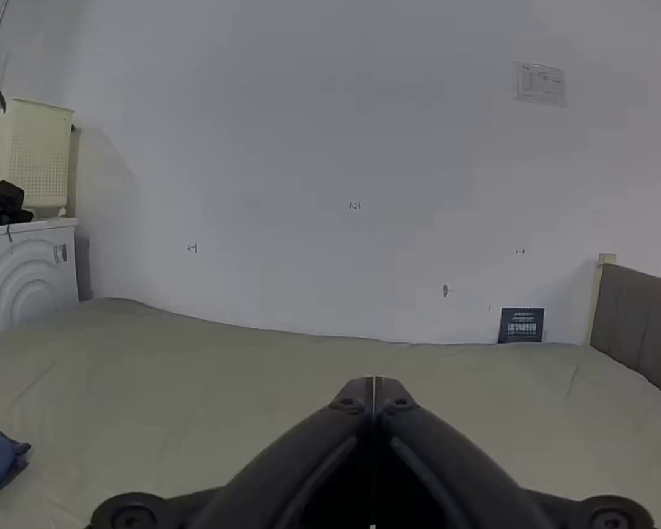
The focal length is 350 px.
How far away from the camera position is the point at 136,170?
1.32m

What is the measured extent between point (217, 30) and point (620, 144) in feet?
5.59

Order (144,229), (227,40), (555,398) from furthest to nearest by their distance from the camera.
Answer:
(144,229) → (227,40) → (555,398)

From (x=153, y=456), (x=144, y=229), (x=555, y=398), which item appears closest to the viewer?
(x=153, y=456)

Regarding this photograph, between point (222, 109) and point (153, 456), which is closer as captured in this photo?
point (153, 456)

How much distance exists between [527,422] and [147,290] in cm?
144.8

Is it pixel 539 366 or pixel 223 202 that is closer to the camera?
pixel 539 366

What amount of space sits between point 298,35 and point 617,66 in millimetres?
1318

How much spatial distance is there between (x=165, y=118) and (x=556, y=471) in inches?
65.40

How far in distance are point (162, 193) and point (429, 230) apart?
3.471 ft

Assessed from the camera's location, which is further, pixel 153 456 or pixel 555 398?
pixel 555 398

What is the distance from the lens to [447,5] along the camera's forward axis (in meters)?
1.01

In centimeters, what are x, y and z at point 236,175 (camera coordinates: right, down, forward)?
(-35.8, -32.2, 124.3)

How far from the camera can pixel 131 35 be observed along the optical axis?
123.5cm

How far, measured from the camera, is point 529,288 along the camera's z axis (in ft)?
3.71

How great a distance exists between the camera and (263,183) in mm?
1230

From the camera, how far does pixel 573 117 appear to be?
1.00m

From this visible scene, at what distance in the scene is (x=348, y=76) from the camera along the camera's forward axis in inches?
44.07

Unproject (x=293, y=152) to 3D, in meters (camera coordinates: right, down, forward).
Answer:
(-0.138, -0.395, 1.195)

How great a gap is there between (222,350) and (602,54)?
5.901 ft

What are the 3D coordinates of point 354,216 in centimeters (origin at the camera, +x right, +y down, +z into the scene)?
(8.1, -16.5, 119.6)

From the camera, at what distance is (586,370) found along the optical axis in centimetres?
80.9

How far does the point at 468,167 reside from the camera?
1106 millimetres
